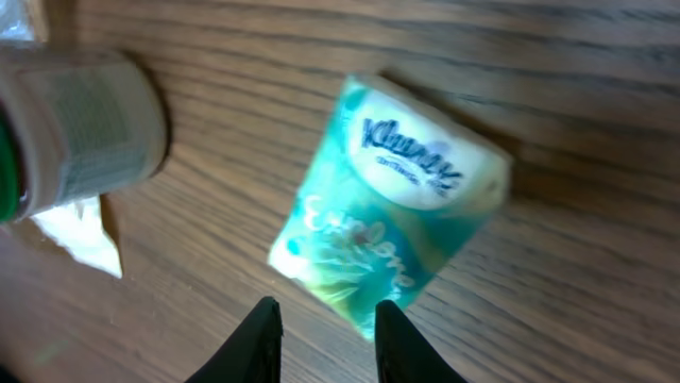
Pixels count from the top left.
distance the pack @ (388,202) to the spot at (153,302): 7.7 inches.
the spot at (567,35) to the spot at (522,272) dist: 2.9 inches.
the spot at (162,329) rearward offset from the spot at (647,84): 5.4 inches.
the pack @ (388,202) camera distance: 3.7 inches.
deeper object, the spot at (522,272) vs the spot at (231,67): The spot at (231,67).
